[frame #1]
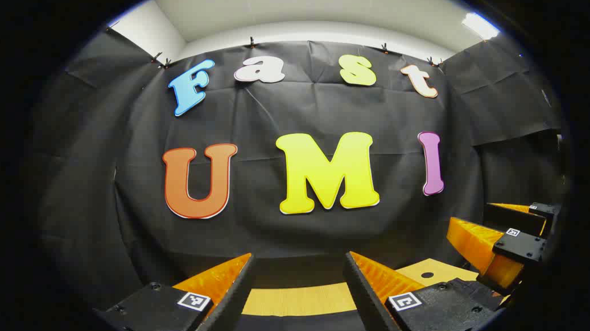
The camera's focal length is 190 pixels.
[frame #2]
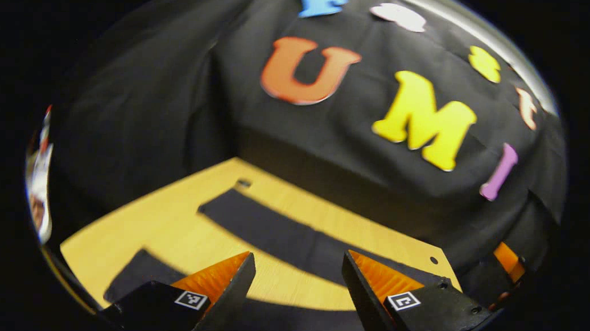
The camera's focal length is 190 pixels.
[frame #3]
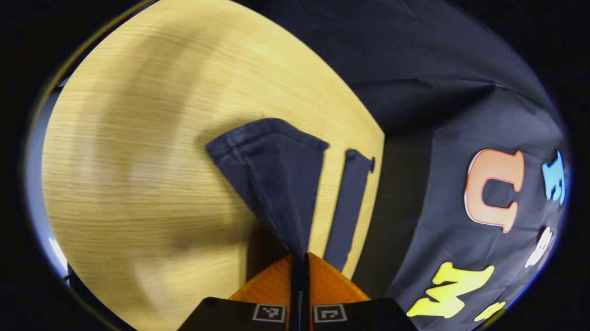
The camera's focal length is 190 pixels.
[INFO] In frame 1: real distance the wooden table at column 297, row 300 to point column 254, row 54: 122.0 cm.
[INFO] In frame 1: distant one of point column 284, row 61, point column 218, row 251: Point column 284, row 61.
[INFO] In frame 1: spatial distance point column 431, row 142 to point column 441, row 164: 12.3 cm.
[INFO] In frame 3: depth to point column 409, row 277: 43.3 cm.
